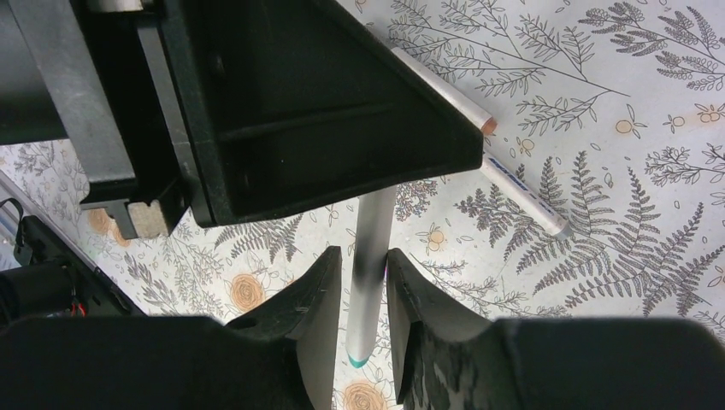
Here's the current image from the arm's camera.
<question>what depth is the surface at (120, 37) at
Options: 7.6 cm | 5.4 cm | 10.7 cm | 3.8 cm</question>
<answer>7.6 cm</answer>
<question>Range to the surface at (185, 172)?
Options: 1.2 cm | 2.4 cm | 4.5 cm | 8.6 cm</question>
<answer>8.6 cm</answer>
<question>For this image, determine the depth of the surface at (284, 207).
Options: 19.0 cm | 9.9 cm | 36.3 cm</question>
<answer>9.9 cm</answer>
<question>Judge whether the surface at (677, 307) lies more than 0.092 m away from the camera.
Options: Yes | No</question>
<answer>Yes</answer>
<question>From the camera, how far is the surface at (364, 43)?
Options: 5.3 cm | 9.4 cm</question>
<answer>9.4 cm</answer>
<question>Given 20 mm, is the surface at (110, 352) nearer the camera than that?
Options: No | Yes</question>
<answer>No</answer>
